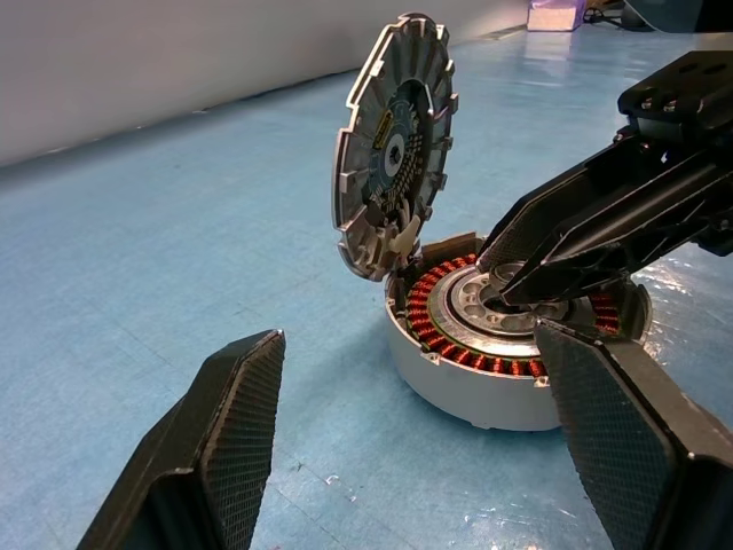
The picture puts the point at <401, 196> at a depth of 177 mm.
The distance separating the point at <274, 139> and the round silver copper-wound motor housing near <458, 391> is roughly 387 mm.
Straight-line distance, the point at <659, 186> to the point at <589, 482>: 96 mm.
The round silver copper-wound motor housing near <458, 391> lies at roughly 145 mm from the camera.
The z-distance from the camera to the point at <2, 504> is 152 mm.
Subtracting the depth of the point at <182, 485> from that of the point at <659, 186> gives 73 mm.
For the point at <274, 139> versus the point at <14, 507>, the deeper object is the point at <274, 139>.
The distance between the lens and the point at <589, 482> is 82 mm.
